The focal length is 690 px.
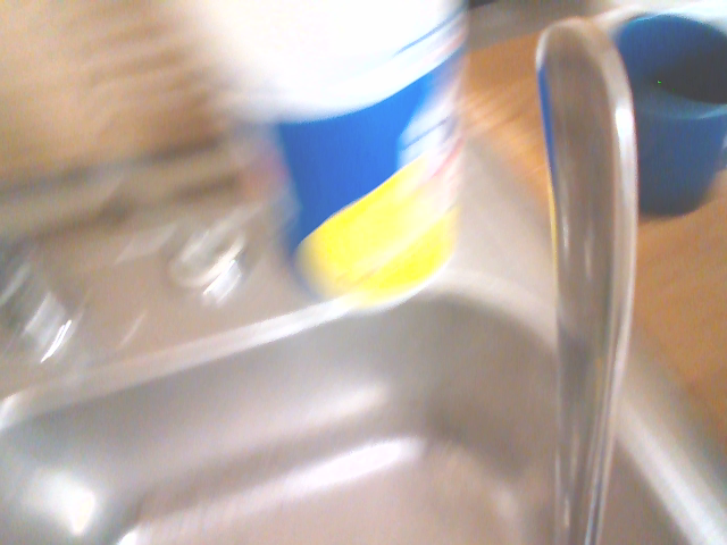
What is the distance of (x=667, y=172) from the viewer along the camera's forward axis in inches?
15.49

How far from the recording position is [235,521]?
0.336 meters

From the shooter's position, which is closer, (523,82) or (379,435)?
(379,435)

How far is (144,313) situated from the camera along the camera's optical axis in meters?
0.401

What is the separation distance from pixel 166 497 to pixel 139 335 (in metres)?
0.095

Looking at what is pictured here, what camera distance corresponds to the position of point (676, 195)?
41.2cm

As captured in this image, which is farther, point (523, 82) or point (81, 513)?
point (523, 82)

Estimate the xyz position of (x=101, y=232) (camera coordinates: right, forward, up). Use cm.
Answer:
(-16.5, 43.5, 2.1)

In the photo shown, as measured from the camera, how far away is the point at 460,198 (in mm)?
443

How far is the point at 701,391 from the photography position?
37.1 centimetres

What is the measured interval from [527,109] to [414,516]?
288mm

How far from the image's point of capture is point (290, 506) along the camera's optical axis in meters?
0.340

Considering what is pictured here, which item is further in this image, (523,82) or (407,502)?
(523,82)

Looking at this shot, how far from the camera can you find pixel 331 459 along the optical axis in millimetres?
354

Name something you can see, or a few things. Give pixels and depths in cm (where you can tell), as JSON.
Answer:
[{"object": "spoon", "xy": [585, 284]}, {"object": "steel basin", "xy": [342, 453], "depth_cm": 35.5}]

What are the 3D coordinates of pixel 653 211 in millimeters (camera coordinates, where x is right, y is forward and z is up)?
(178, 427, 33)

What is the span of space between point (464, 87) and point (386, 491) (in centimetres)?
29.1

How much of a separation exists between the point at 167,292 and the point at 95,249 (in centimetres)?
5.9
